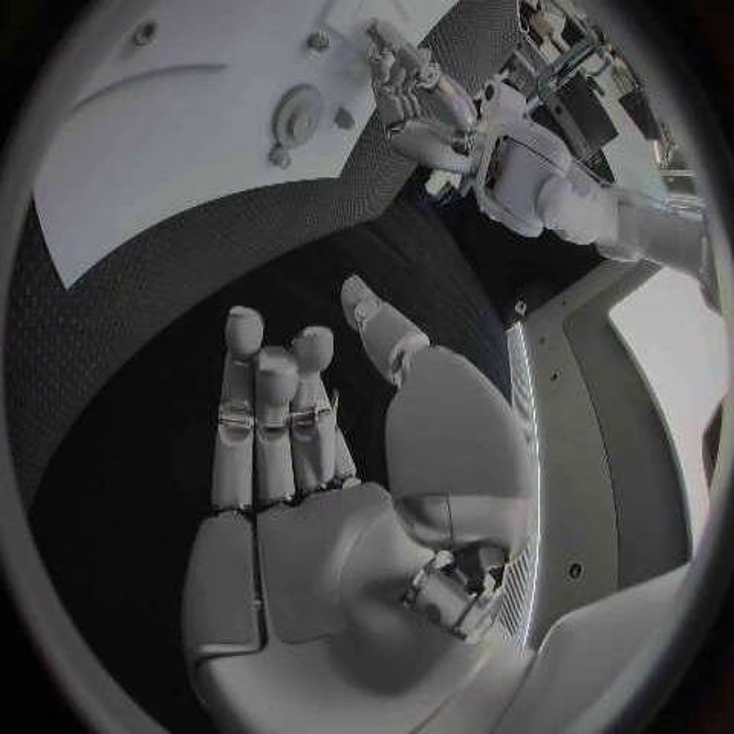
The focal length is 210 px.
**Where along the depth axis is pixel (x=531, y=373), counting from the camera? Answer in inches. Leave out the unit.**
65

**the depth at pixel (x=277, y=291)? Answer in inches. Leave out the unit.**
26

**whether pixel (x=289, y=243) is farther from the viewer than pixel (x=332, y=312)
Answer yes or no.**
no

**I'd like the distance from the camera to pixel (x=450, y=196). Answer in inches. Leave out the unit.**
53

